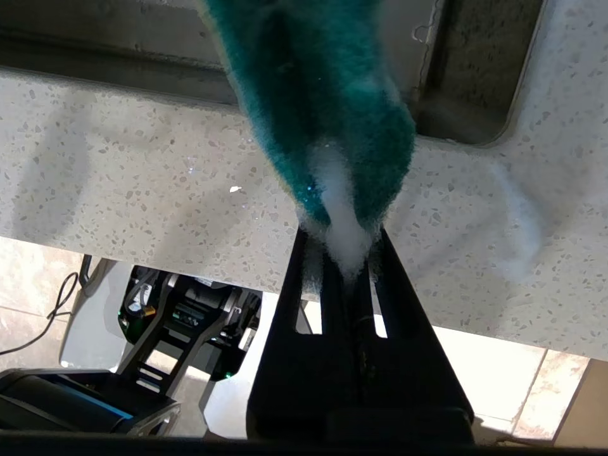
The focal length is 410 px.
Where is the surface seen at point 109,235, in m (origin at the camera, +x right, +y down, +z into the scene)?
(-0.119, 0.005, 0.248)

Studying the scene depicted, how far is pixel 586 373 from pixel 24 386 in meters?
1.349

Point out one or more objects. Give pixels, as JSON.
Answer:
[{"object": "sponge", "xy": [324, 94]}]

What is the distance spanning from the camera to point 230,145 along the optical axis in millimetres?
221

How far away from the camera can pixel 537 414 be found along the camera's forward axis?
1.219 meters

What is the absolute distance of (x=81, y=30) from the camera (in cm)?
42.3

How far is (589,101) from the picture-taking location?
192 mm

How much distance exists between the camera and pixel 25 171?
0.790 feet

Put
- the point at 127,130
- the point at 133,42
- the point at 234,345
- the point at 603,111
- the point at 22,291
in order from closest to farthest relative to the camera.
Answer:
1. the point at 603,111
2. the point at 127,130
3. the point at 133,42
4. the point at 234,345
5. the point at 22,291

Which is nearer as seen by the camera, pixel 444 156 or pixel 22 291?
pixel 444 156

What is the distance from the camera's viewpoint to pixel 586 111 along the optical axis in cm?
19.3

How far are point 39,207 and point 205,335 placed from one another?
0.800 metres

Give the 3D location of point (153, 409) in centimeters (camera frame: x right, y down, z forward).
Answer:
(-26.8, 32.2, 71.7)

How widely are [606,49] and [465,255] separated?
4.51 inches

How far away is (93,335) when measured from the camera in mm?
1060

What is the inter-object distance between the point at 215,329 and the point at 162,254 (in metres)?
0.830

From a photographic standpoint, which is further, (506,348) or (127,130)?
(506,348)

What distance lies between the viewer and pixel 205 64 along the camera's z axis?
1.368ft
